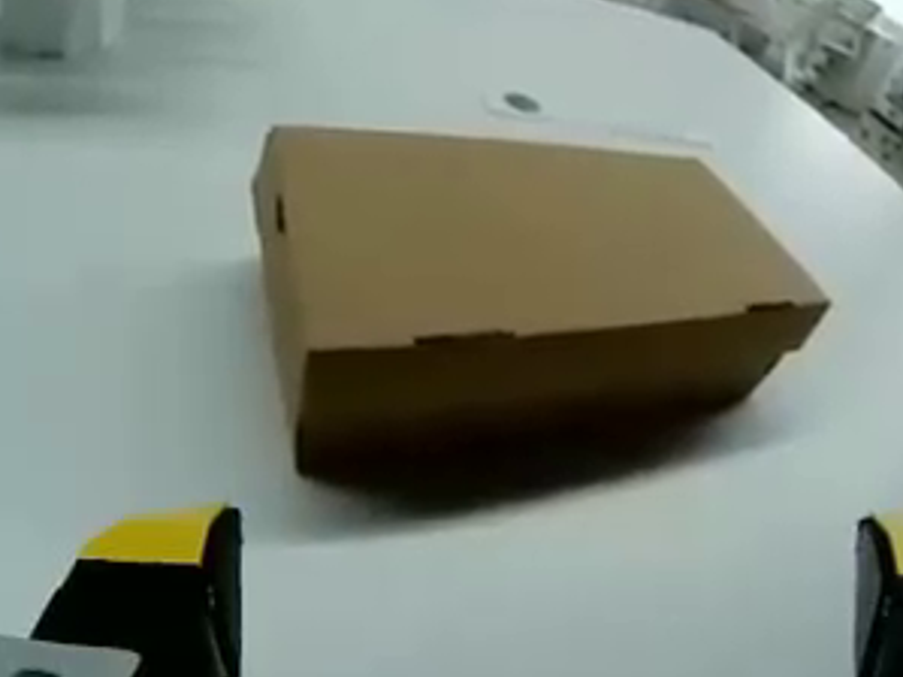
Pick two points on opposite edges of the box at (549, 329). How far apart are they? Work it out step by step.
Actual size ≈ 16.4 cm
Edges: (526, 143), (562, 431)
Size in the image = √((562 − 526)² + (431 − 143)²) = 290 px
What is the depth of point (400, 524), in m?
0.266
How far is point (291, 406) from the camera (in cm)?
25.9
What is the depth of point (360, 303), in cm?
24.0
